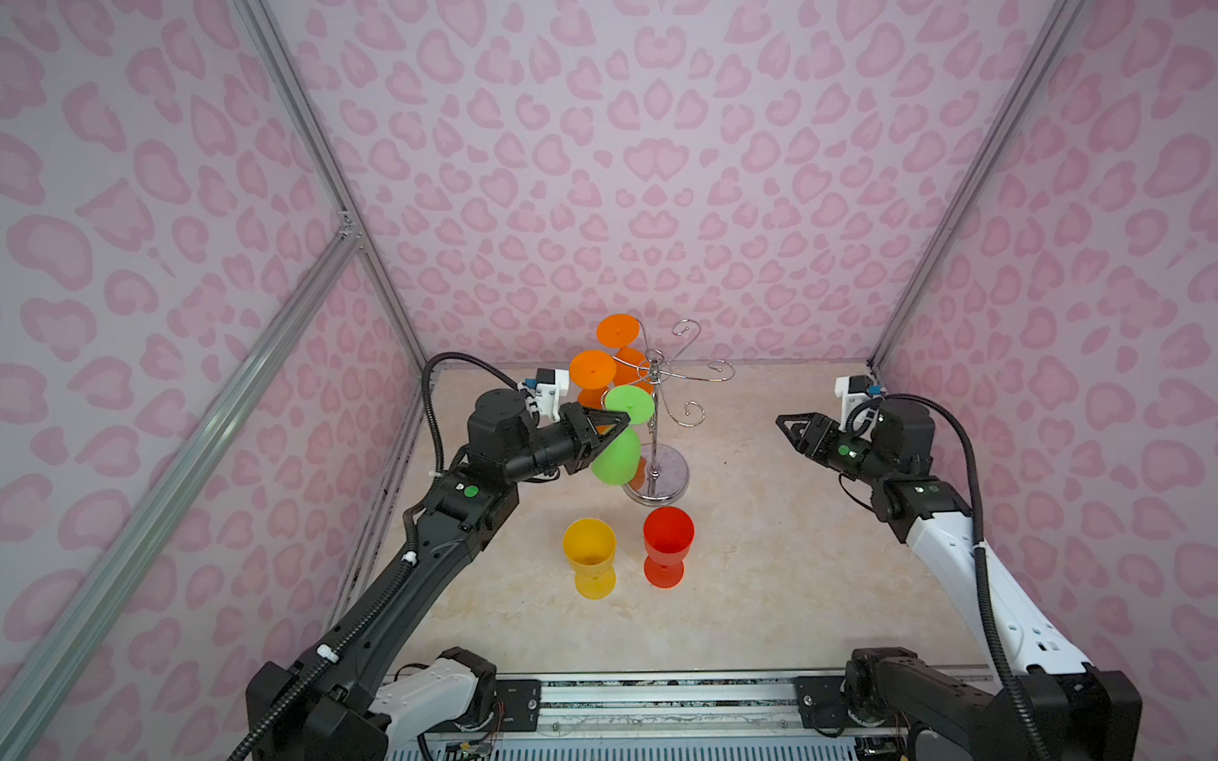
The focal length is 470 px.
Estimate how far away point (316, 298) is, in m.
0.801
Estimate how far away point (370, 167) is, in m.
0.881
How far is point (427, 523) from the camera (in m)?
0.503
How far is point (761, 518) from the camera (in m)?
0.956
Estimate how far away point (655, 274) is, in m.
1.066
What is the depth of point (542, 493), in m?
0.994
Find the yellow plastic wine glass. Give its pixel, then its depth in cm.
(588, 543), 80.4 cm
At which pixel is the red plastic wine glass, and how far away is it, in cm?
(668, 533), 76.4 cm
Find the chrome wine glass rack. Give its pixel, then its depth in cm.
(661, 476), 104.2 cm
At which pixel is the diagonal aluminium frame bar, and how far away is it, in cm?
(254, 378), 67.2 cm
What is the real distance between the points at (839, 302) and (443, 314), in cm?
94.7
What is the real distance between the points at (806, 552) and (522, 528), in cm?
55.6
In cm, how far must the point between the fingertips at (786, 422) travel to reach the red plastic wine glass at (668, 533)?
26.9
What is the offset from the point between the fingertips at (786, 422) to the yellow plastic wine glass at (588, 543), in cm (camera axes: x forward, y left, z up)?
1.1, 33.2, -20.5
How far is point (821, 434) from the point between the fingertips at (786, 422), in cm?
10.7
